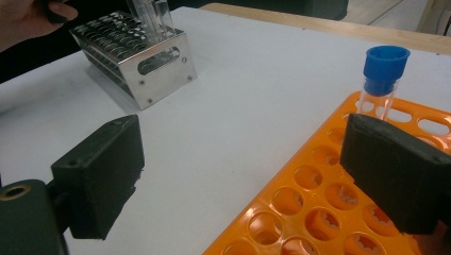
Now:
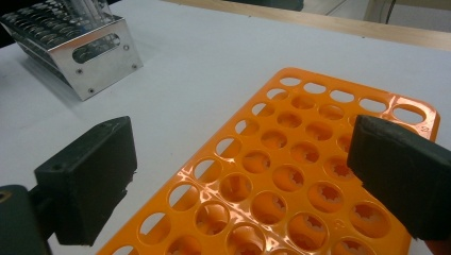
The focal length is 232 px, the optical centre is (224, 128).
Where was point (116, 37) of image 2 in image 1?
[175, 50]
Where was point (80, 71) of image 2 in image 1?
[142, 82]
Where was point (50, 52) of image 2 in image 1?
[120, 65]
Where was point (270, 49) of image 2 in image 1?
[329, 64]
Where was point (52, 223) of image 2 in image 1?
on the gripper
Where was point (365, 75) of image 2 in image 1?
[445, 99]
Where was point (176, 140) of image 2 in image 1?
[236, 158]
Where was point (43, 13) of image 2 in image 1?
[109, 25]
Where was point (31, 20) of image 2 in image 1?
[99, 33]
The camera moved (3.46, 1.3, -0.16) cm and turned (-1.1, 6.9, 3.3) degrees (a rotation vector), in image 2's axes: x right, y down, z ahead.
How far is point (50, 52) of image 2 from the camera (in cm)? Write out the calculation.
In image 1: (120, 65)
Lens distortion: small
Corrected for the turn = (120, 65) rotated by (1.1, -6.9, -3.3) degrees = (80, 63)
Shift in x = 80 − 50 = 30 px
Pixels from centre = 80 − 224 = -144 px
Depth = (focal length × move right − pixels from centre × move ahead) / shift = (232 × 3.46 − (-144) × (-0.16)) / 30 = (802.72 − 23.04) / 30 = 779.68 / 30 = 26.0 cm
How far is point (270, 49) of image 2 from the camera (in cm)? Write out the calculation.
In image 1: (329, 64)
Lens distortion: small
Corrected for the turn = (329, 64) rotated by (1.1, -6.9, -3.3) degrees = (294, 57)
Shift in x = 294 − 270 = 24 px
Pixels from centre = 294 − 224 = 70 px
Depth = (focal length × move right − pixels from centre × move ahead) / shift = (232 × 3.46 − 70 × (-0.16)) / 24 = (802.72 − (-11.2)) / 24 = 813.92 / 24 = 33.9 cm
